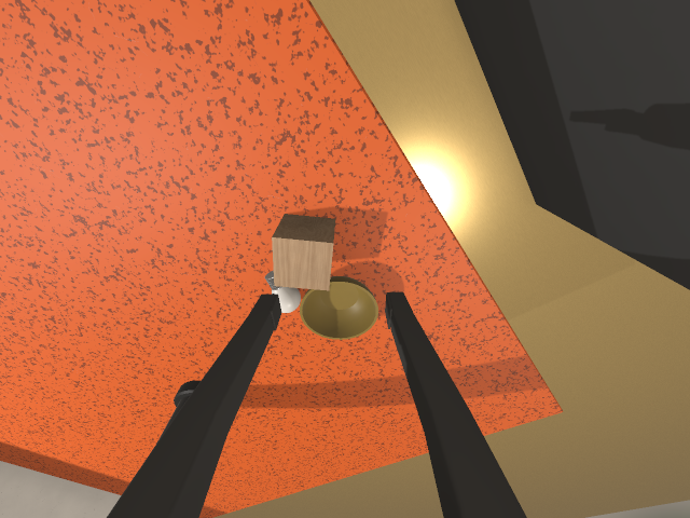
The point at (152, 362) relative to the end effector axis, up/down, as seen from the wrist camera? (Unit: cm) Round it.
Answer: down: 25 centimeters
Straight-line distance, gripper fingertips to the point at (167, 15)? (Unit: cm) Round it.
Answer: approx. 24 centimeters
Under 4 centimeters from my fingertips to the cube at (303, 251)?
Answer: no
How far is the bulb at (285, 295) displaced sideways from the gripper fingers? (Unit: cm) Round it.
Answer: left: 6 centimeters
